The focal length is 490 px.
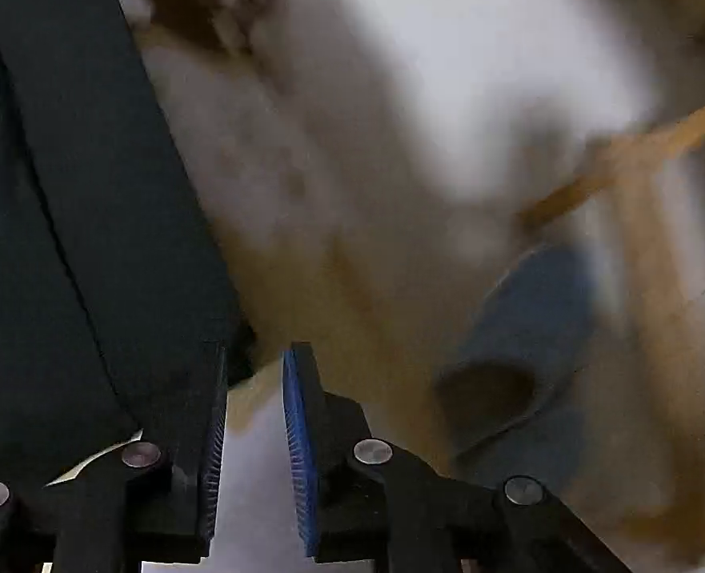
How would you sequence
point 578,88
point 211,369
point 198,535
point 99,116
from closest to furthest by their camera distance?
point 198,535 → point 211,369 → point 99,116 → point 578,88

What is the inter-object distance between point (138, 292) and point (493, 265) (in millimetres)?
452

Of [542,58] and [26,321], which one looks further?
[542,58]

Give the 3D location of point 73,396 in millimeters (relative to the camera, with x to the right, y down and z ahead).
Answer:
(-91, 40, 144)

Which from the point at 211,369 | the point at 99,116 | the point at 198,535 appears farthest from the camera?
the point at 99,116

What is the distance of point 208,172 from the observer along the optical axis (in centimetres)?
17.9

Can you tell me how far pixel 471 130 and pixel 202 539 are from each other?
542 mm

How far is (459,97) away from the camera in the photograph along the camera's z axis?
53.7 centimetres

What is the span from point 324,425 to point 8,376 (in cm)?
12.5

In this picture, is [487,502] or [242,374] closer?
[487,502]

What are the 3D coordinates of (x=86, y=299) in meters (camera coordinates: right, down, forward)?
(-0.083, 0.006, 0.140)

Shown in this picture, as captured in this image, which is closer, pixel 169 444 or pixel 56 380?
pixel 169 444

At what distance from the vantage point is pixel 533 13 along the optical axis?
0.537 metres

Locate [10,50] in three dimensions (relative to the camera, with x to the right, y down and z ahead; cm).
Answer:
(-11.8, -8.3, 12.8)

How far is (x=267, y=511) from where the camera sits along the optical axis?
159 mm

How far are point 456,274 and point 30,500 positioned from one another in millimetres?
504

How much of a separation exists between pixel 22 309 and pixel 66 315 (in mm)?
18

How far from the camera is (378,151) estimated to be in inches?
21.16

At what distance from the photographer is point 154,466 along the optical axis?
0.069m

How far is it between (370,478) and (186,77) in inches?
7.15

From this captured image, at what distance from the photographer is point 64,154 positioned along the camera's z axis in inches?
5.31

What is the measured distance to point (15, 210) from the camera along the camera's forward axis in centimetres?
13.4

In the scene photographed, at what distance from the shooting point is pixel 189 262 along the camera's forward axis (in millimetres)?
145
